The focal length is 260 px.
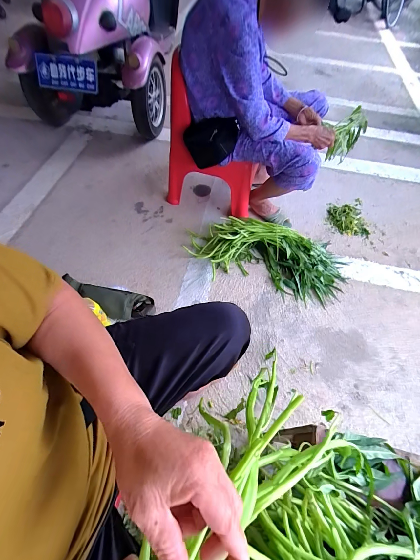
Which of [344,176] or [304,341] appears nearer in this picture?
[304,341]

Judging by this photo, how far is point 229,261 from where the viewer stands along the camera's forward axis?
1113 millimetres

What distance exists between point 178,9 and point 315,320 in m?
2.163

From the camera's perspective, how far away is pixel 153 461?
0.661 ft

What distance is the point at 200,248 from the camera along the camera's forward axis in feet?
3.765

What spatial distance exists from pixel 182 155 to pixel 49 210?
71.4 cm

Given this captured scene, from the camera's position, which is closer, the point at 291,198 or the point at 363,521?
the point at 363,521

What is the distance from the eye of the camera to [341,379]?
35.17 inches

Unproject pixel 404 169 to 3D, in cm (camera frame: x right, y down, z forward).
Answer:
(120.7, -68.2, 162.7)

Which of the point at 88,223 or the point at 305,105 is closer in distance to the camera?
the point at 305,105

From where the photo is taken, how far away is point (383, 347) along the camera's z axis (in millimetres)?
967

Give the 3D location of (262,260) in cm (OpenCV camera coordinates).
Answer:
(23.2, -8.4, 115.4)

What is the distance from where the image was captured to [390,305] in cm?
108.4

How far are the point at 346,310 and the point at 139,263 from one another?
0.870 meters

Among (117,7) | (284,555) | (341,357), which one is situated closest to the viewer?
(284,555)

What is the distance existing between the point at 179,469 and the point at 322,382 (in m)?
0.817

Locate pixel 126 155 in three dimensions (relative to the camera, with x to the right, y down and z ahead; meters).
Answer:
(-0.446, -0.662, 1.396)

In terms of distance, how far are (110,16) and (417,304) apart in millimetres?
1809

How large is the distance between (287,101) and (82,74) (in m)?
0.933

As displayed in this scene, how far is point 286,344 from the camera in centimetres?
94.5

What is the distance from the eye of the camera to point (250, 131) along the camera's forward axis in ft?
2.974

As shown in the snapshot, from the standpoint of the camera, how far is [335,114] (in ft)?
7.327

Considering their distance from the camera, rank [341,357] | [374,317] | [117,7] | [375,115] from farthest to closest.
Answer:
[375,115] > [117,7] > [374,317] > [341,357]
